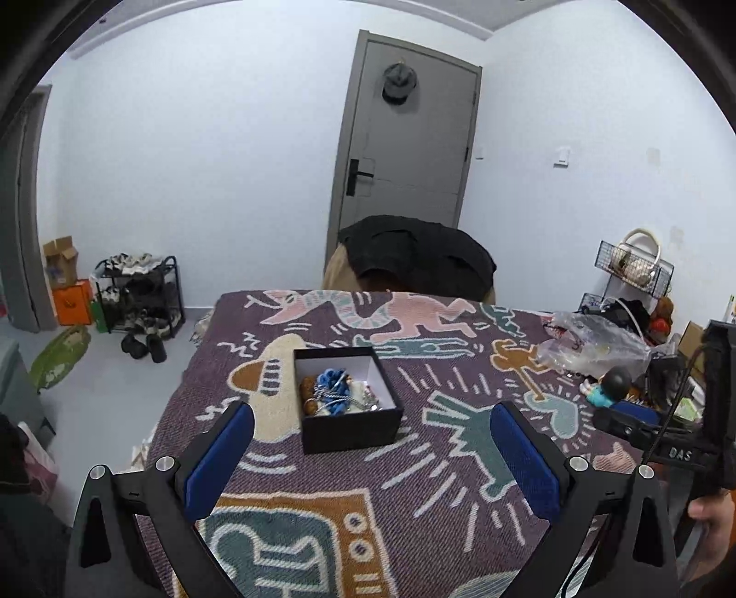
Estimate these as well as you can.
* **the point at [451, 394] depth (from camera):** 0.388 meters
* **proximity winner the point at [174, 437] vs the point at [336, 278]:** the point at [174, 437]
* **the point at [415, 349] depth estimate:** 0.481 meters
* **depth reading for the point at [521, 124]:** 1.098 meters
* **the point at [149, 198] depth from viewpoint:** 1.267 meters
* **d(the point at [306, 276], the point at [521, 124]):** 1.631 meters
